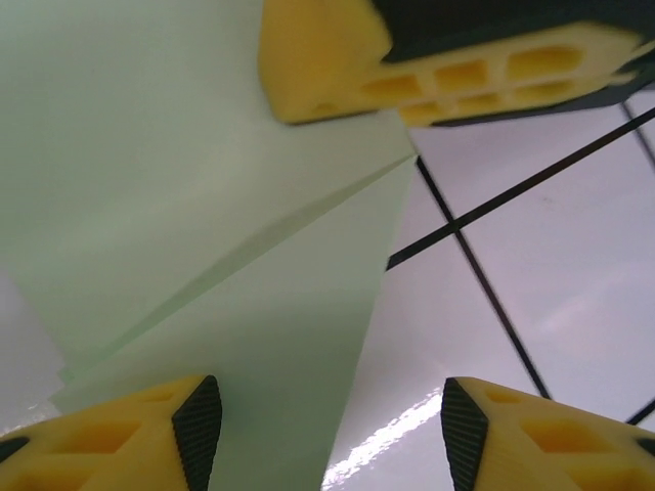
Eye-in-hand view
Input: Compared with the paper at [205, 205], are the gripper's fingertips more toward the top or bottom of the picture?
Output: bottom
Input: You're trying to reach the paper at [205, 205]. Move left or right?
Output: left
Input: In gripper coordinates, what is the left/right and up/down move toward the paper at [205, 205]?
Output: left 3.0 centimeters, up 3.9 centimeters
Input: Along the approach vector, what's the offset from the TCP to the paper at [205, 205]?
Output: ~2.2 centimeters
